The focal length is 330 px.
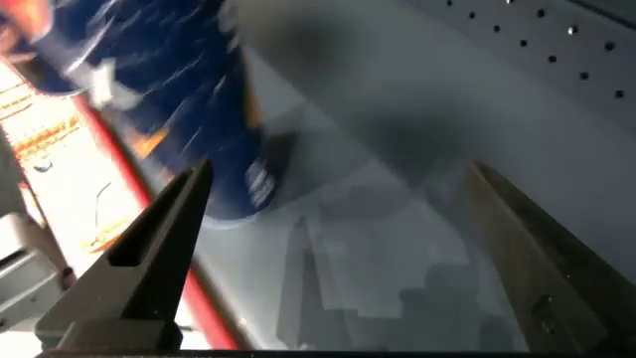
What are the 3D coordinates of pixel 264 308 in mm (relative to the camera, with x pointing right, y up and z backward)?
(-31, -79, -196)

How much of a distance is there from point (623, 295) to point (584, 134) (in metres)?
0.259

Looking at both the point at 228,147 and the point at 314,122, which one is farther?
the point at 314,122

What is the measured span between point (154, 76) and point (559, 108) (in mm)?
308

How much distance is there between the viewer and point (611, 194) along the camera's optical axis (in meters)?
0.236

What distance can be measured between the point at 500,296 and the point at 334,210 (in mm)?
117

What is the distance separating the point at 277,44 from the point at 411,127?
0.510 feet

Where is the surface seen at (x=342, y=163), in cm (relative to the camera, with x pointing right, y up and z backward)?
(2.0, 1.1, -25.3)

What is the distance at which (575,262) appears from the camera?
75 millimetres

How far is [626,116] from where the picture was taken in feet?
0.808

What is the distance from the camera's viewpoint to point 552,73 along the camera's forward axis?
10.56 inches

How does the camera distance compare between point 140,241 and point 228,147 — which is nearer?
point 140,241

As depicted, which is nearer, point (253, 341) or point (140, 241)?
point (140, 241)

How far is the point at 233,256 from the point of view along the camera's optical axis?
213mm

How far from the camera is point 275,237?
0.723ft

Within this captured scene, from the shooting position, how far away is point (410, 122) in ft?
0.900

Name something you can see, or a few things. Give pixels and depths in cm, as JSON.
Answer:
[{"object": "blurred blue can", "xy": [189, 109], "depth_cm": 14.8}]

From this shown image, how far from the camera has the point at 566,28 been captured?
0.243 m
